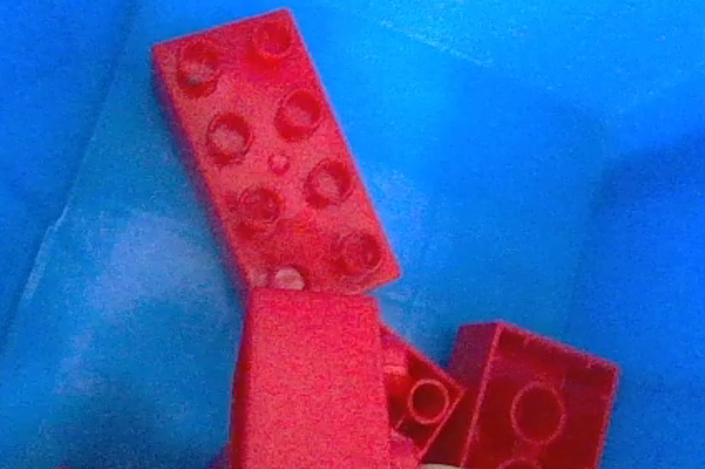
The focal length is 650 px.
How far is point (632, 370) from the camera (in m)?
0.14
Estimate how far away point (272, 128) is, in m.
0.14
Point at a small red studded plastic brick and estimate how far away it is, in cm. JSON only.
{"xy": [244, 98], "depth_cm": 13.9}
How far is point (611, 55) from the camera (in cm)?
15.0
